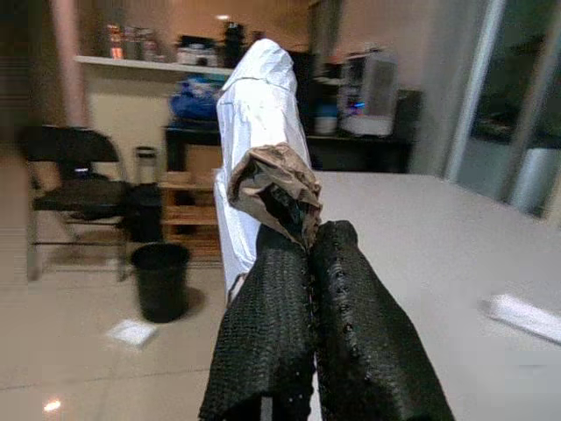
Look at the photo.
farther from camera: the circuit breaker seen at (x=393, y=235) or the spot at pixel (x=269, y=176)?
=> No circuit breaker in view.
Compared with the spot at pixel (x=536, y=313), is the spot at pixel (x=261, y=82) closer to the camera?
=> Yes.
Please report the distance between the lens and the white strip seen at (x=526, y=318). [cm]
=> 41.2 cm.
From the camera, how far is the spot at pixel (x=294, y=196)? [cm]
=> 7.8 cm.
